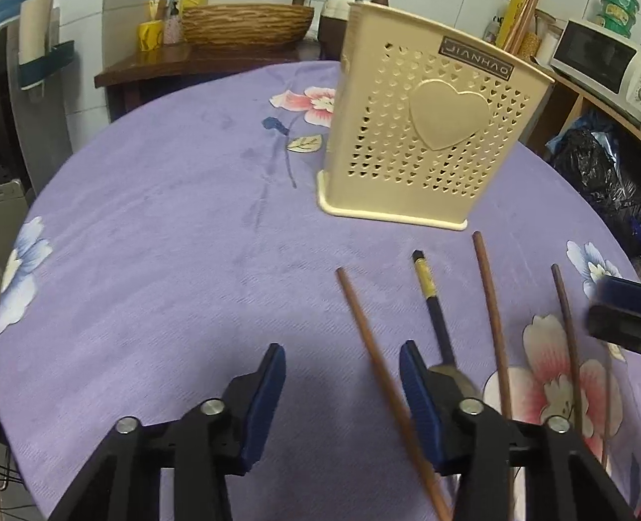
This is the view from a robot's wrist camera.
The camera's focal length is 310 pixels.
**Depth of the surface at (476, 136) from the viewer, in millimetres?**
176

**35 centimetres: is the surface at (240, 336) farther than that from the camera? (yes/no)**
No.

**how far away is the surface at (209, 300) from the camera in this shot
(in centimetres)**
16

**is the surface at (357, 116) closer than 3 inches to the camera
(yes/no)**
No.

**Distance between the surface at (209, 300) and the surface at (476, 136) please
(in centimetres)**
20

